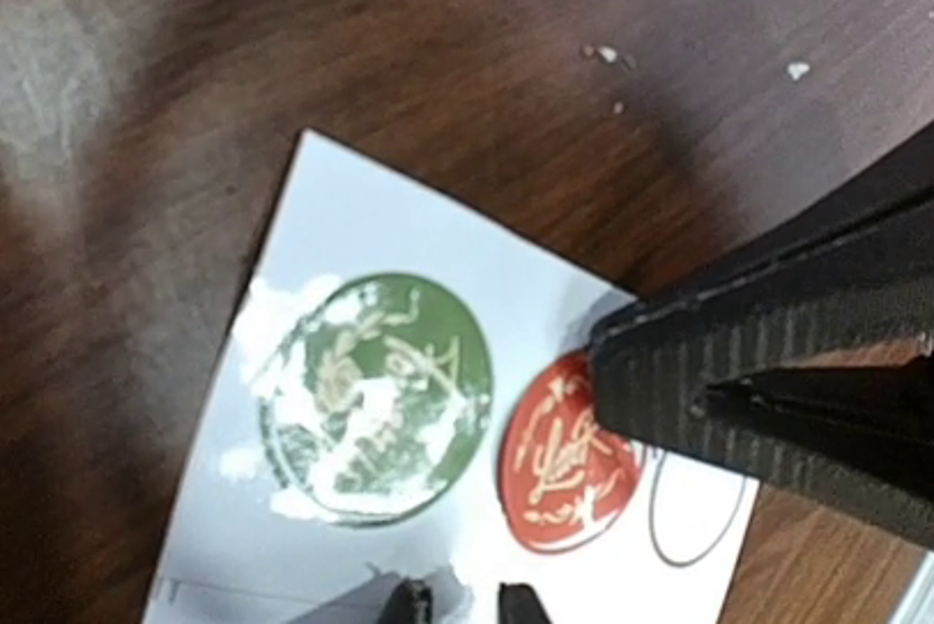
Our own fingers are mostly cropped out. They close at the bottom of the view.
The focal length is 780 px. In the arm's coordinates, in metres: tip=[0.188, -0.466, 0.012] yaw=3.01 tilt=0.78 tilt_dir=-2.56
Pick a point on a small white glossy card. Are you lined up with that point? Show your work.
Small white glossy card: pixel (304, 226)
Where the gripper would land if lowered vertically: (439, 600)
Offset right in the image ≈ -0.020 m
Offset up in the image ≈ 0.052 m
Image right, in the arm's axes = (cos(yaw), sin(yaw)) = (cos(3.01), sin(3.01)) = (-0.991, 0.131)
Image up, in the arm's axes = (-sin(yaw), cos(yaw)) = (-0.131, -0.991)
Move = offset right · image right + offset up · image up = -0.020 · (-0.991, 0.131) + 0.052 · (-0.131, -0.991) = (0.013, -0.054) m
Target = tip + move = (0.188, -0.466) + (0.013, -0.054) = (0.201, -0.520) m
Length of the move = √(0.013² + (-0.054)²) = 0.056 m
Lined up (within 0.02 m)? 0.056 ≥ 0.02, so no
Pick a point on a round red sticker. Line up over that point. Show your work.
Round red sticker: pixel (557, 463)
Where the gripper would land if lowered vertically: (439, 600)
Offset right in the image ≈ 0.021 m
Offset up in the image ≈ 0.017 m
Image right, in the arm's axes = (cos(yaw), sin(yaw)) = (cos(3.01), sin(3.01)) = (-0.991, 0.131)
Image up, in the arm's axes = (-sin(yaw), cos(yaw)) = (-0.131, -0.991)
Move = offset right · image right + offset up · image up = 0.021 · (-0.991, 0.131) + 0.017 · (-0.131, -0.991) = (-0.023, -0.014) m
Target = tip + move = (0.188, -0.466) + (-0.023, -0.014) = (0.165, -0.480) m
Length of the move = √((-0.023)² + (-0.014)²) = 0.027 m
Lined up already (within 0.02 m)? 0.027 ≥ 0.02, so no
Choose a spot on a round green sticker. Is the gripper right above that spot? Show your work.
Round green sticker: pixel (373, 394)
Where the gripper would land if lowered vertically: (439, 600)
Offset right in the image ≈ -0.011 m
Offset up in the image ≈ 0.031 m
Image right, in the arm's axes = (cos(yaw), sin(yaw)) = (cos(3.01), sin(3.01)) = (-0.991, 0.131)
Image up, in the arm's axes = (-sin(yaw), cos(yaw)) = (-0.131, -0.991)
Move = offset right · image right + offset up · image up = -0.011 · (-0.991, 0.131) + 0.031 · (-0.131, -0.991) = (0.007, -0.032) m
Target = tip + move = (0.188, -0.466) + (0.007, -0.032) = (0.195, -0.498) m
Length of the move = √(0.007² + (-0.032)²) = 0.033 m
Lined up (within 0.02 m)? 0.033 ≥ 0.02, so no
